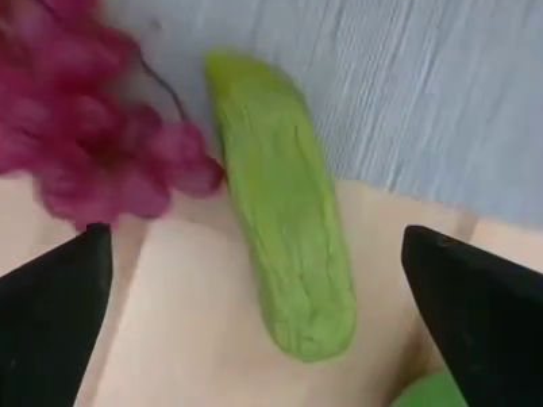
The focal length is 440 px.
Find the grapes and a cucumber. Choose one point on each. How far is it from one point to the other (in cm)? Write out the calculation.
Grapes: pixel (52, 135), depth: about 14.5 cm
Cucumber: pixel (282, 238), depth: about 15.8 cm
Gap across the image: about 8.7 cm
Depth gap = 15.8 - 14.5 = 1.3 cm
Straight-line distance = sqrt(gap across the image^2 + depth gap^2) = sqrt(8.7^2 + 1.3^2) = 8.8 cm
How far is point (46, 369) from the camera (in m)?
0.073
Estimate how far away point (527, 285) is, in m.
0.072
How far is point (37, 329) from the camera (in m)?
0.069
